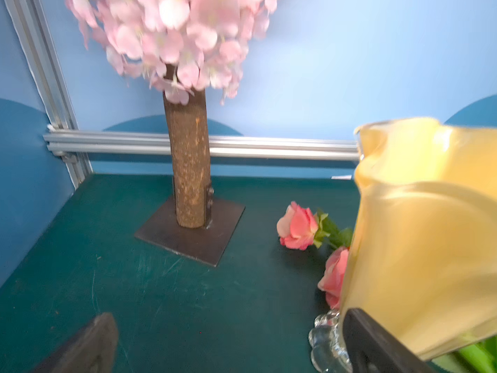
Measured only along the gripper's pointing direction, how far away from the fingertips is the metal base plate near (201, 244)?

I'd say 20.4 centimetres.

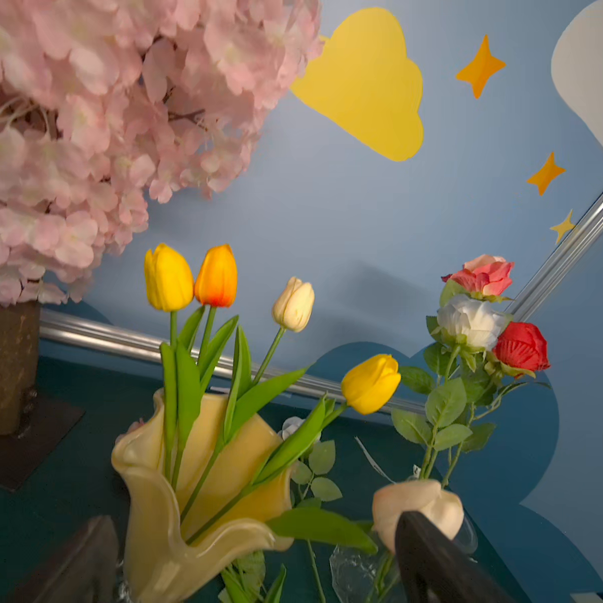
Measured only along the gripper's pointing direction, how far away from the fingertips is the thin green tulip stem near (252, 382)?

I'd say 18.7 centimetres.

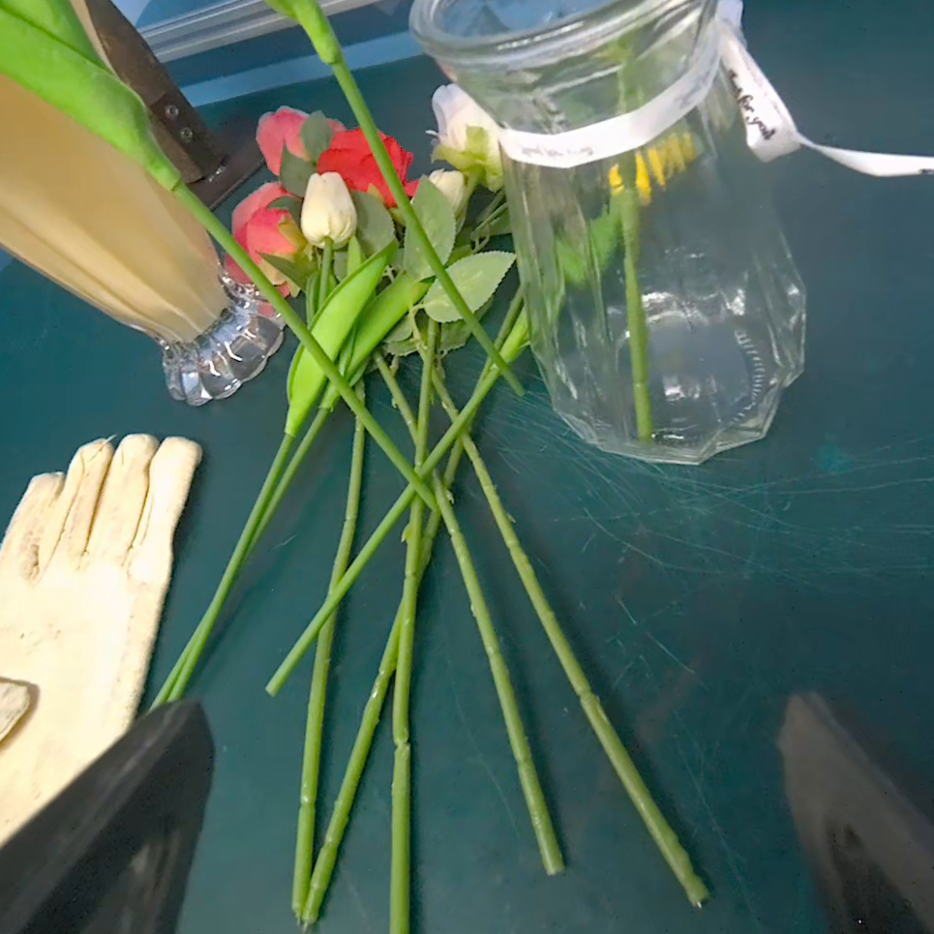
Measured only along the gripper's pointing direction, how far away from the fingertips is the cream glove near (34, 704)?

I'd say 15.7 centimetres.

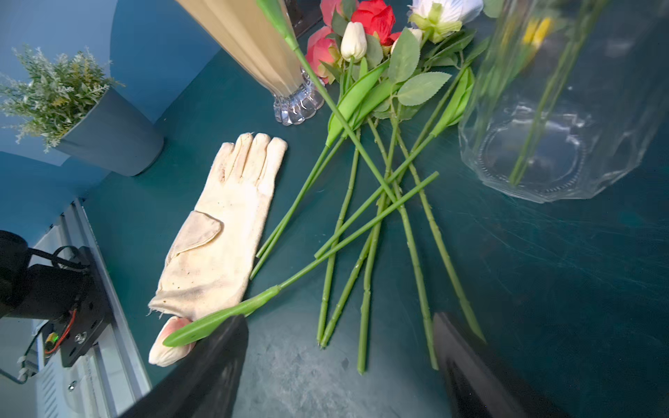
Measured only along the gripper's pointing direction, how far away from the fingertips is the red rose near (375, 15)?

I'd say 32.0 centimetres.

